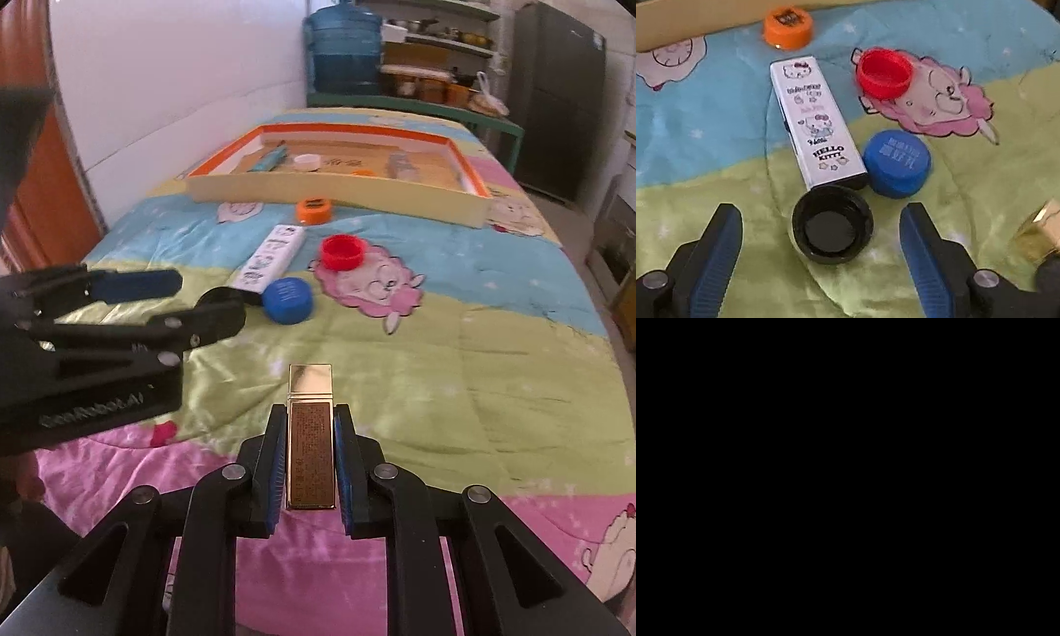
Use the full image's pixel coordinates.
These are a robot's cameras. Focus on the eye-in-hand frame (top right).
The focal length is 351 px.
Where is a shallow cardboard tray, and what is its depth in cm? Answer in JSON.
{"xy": [765, 6], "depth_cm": 21.6}
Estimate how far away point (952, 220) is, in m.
0.139
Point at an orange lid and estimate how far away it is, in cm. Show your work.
Position in the image: (789, 26)
Endpoints: (763, 28), (812, 28)
Span in pixels = 812 - 763 = 49 px
Actual span ≈ 3.0 cm
Depth = focal length × actual span / span in pixels = 351 × 3.0 / 49 = 21.5 cm
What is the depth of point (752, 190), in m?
0.144
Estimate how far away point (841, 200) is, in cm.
13.3
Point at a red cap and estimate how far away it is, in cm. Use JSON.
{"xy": [884, 72], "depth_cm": 19.4}
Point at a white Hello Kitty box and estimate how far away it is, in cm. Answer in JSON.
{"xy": [816, 115], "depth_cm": 16.0}
